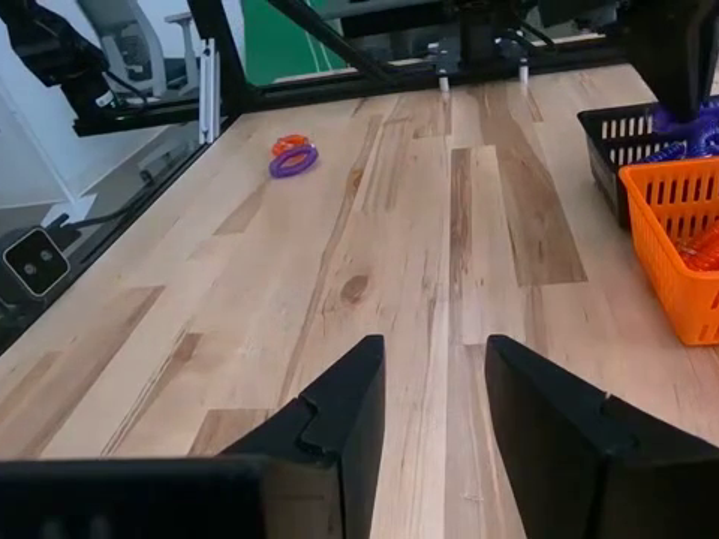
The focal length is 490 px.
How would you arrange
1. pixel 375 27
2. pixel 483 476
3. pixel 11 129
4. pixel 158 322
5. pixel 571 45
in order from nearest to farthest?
pixel 483 476
pixel 158 322
pixel 571 45
pixel 375 27
pixel 11 129

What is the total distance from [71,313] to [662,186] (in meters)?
0.427

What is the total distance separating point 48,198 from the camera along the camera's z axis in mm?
1990

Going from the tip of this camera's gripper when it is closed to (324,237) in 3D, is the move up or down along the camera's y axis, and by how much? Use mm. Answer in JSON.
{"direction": "up", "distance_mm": 45}

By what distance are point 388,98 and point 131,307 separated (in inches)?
17.51

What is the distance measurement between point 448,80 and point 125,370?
534 mm

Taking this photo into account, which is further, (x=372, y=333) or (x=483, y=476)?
(x=372, y=333)

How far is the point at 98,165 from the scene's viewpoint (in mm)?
2134

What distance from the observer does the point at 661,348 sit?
9.53 inches

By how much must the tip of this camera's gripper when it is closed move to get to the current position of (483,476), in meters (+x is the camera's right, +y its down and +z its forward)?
(0.036, 0.072, 0.102)

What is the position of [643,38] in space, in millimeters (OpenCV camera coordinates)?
(164, -134, 270)

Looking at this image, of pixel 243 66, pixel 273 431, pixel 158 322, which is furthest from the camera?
pixel 243 66

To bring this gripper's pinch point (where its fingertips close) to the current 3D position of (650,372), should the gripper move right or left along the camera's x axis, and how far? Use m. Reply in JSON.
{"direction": "right", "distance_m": 0.127}

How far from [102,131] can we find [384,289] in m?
0.667

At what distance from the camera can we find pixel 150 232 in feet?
1.557

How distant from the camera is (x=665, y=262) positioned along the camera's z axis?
23.0 cm

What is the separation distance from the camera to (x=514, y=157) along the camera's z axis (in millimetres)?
451

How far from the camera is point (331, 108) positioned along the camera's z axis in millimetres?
675

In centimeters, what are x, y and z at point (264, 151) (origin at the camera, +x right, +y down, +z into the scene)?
(-11.1, -13.9, 58.7)

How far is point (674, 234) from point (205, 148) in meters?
0.540

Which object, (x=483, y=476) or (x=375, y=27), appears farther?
(x=375, y=27)

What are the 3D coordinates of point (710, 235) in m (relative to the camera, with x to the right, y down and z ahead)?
(0.192, -0.018, 0.252)

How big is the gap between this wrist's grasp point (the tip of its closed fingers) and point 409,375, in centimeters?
16.3

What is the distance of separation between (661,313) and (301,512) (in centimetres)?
27.9

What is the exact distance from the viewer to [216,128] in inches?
26.45

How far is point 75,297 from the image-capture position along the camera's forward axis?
16.03 inches

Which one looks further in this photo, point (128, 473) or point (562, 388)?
point (562, 388)
